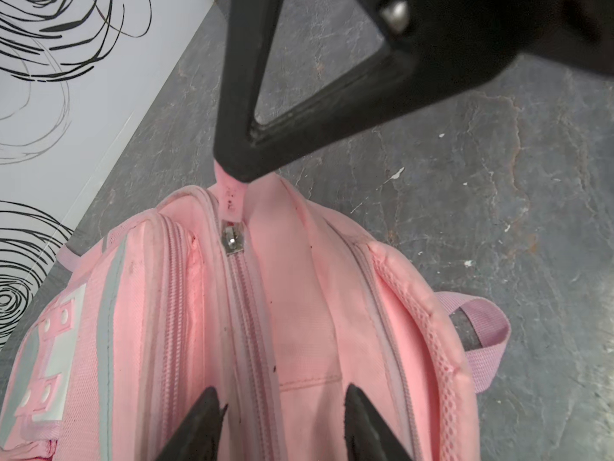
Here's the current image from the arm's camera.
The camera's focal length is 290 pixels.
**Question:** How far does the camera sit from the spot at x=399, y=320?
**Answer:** It's roughly 14.8 centimeters from the lens.

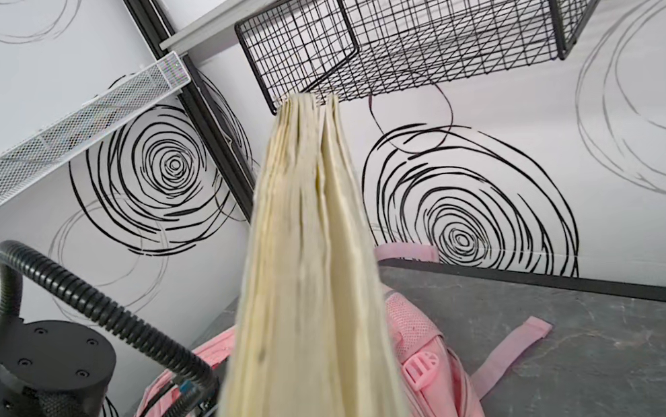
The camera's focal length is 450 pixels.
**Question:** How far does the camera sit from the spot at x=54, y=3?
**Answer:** It's roughly 68.1 centimeters from the lens.

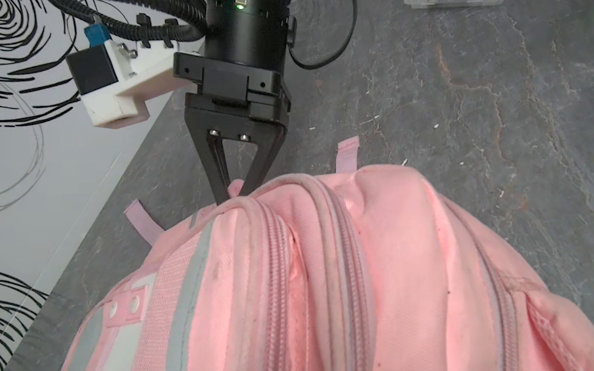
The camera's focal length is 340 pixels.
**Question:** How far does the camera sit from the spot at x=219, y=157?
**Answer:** It's roughly 27.3 centimeters from the lens.

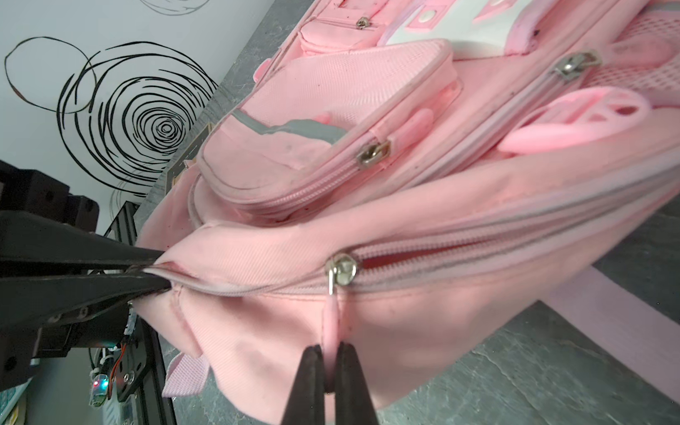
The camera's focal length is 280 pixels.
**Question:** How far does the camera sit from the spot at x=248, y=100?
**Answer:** It's roughly 27.3 centimeters from the lens.

